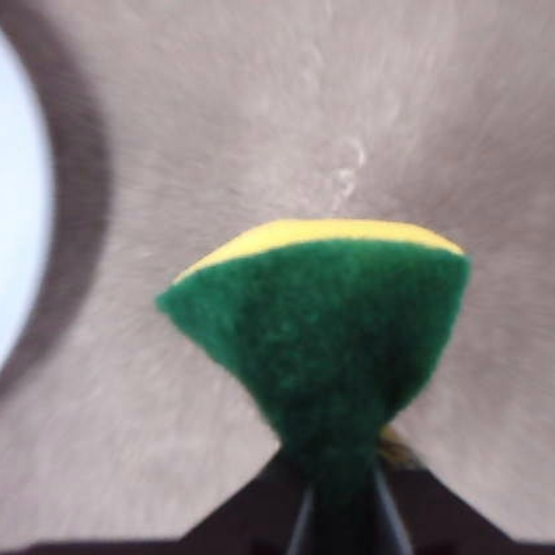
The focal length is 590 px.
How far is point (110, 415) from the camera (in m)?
0.209
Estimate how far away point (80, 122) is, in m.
0.215
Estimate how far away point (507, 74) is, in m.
0.221
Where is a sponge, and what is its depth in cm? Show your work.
Pixel: (327, 314)
Edges: (254, 397), (443, 239)
Size in the image = √((443 - 254)² + (397 - 239)²) = 246 px
True size ≈ 4.6 cm
Depth = focal length · true size / size in the image = 590 · 4.6 / 246 = 11.0 cm
